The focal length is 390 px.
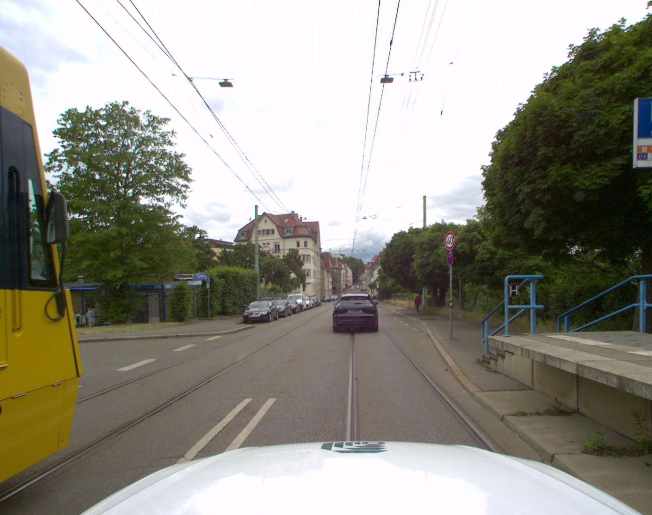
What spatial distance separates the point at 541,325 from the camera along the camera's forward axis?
44.3 feet

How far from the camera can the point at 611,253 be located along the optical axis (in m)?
10.2

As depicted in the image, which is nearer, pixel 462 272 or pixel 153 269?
pixel 462 272

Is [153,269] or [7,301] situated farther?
[153,269]

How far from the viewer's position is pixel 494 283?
16764mm

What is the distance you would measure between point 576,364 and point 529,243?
302 inches

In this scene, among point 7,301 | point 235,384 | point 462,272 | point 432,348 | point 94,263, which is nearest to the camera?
point 7,301

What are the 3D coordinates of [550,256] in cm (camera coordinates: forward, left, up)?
(1172, -697, 2)

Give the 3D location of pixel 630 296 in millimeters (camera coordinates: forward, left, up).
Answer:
(10125, -8340, -1072)

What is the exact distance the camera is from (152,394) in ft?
21.5

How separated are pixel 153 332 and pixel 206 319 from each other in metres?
9.35

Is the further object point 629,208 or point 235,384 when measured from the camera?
point 629,208

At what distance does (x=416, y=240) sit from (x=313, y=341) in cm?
1803

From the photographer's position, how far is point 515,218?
32.0 ft

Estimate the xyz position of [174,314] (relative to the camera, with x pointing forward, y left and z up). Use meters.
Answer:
(22.17, 8.40, -3.25)

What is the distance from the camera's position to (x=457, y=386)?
254 inches

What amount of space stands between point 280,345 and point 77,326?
9.50 m

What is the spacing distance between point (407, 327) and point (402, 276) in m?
13.1

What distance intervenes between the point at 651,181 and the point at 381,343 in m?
8.30

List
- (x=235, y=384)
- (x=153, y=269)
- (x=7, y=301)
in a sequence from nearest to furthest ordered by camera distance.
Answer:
(x=7, y=301) < (x=235, y=384) < (x=153, y=269)

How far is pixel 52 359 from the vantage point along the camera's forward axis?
3.09 meters

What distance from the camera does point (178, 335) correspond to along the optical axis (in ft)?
50.6

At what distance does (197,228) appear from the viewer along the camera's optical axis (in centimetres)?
8077
